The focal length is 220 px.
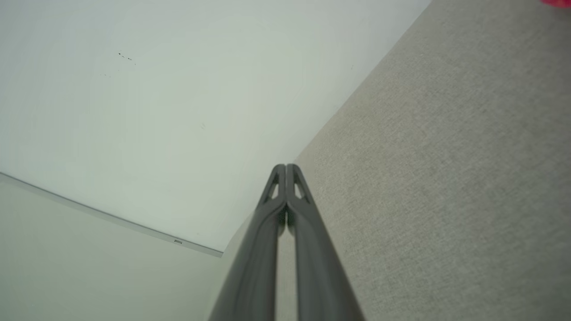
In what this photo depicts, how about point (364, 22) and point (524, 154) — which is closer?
point (524, 154)

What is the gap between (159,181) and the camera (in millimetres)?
831

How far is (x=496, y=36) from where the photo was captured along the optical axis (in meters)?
0.19

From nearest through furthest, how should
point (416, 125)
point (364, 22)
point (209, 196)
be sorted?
point (416, 125)
point (364, 22)
point (209, 196)

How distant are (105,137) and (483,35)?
3.071 feet

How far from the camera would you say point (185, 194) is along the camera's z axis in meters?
0.87

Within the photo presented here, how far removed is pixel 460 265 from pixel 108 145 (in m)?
0.92

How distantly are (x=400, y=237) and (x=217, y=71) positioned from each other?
22.34 inches

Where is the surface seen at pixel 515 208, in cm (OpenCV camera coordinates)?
(14.6, 3.3, 13.0)

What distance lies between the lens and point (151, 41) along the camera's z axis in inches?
21.38

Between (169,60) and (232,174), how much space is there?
402mm

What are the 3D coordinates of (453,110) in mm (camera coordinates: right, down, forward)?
(156, -43, 196)

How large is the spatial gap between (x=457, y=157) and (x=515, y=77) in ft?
0.24

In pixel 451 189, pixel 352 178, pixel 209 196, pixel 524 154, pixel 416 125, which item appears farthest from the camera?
pixel 209 196

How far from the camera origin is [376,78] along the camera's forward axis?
0.35m

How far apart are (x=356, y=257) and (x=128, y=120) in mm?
764

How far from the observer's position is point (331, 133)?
400 millimetres

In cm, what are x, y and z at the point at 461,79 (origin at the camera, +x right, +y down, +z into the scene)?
(17.0, -7.5, 20.3)

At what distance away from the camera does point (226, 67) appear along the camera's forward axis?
57.3 cm

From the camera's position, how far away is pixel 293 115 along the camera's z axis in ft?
2.10

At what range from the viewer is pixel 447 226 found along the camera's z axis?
0.523ft

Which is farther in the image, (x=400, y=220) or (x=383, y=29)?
(x=383, y=29)

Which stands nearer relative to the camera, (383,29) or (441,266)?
(441,266)
